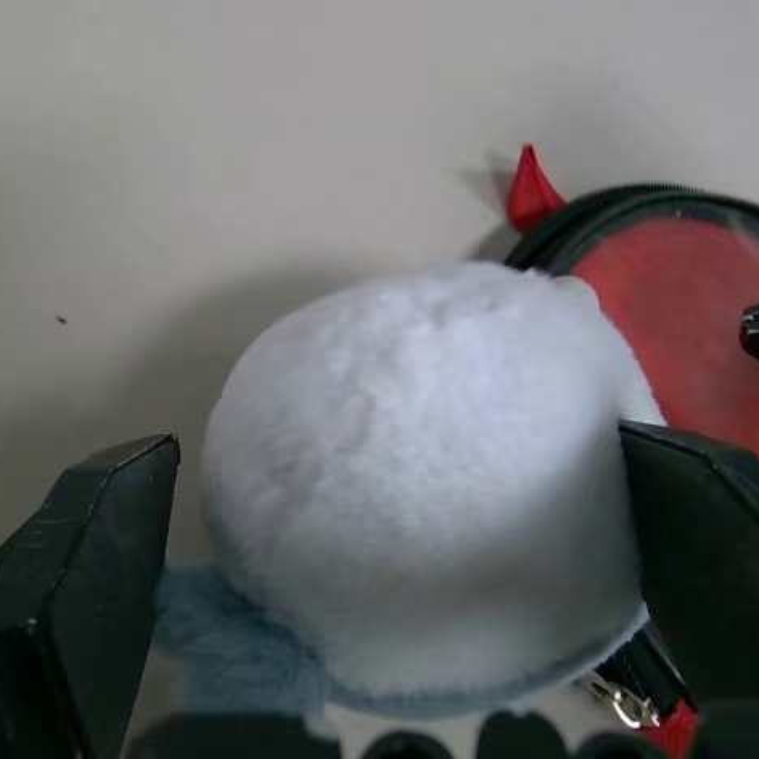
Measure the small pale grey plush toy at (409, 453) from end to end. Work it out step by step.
True size: about 6.1 cm
Opposite edges: (403, 716), (414, 274)
Apparent size = sqrt((414 - 403)^2 + (716 - 274)^2) = 442 px
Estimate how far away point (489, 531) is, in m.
0.079
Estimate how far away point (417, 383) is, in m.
0.082
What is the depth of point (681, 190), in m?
0.198
